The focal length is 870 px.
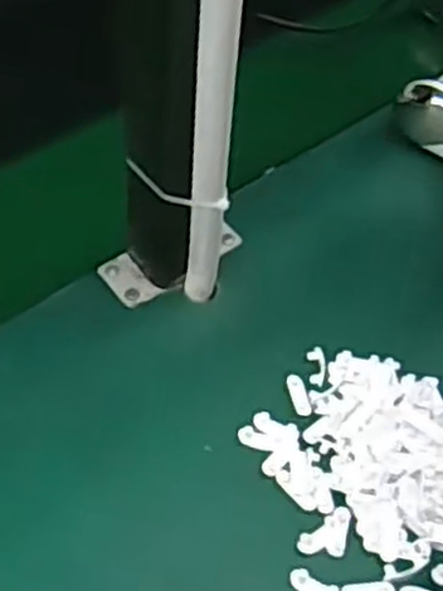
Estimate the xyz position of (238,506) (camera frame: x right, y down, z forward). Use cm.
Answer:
(0.9, 12.0, 51.5)

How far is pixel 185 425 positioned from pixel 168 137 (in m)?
0.18

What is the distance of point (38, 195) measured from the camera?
2.204 feet

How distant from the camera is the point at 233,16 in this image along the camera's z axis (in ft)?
1.39

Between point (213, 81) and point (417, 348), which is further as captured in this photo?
point (417, 348)

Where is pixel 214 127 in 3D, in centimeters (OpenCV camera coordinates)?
(-0.4, -9.4, 48.4)

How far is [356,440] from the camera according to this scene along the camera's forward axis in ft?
1.76

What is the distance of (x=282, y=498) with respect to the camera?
0.52 meters

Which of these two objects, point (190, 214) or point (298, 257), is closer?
point (190, 214)

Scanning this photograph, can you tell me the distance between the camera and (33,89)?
147.0 cm

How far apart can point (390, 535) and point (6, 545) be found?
8.43 inches

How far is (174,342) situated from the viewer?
57.8 cm

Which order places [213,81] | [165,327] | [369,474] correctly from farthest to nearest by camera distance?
1. [165,327]
2. [369,474]
3. [213,81]

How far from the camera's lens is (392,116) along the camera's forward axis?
70.9 centimetres

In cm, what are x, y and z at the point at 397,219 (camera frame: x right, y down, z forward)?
(12.7, -5.6, 64.7)

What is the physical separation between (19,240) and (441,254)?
31.1cm

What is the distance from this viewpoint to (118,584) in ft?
1.59

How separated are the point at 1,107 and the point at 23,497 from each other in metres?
1.09

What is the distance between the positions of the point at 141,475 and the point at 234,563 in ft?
0.24

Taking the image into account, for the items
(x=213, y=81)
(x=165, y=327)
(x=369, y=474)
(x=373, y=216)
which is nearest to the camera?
(x=213, y=81)

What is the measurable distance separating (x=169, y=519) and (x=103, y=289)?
0.547 ft

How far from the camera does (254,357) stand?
22.72 inches
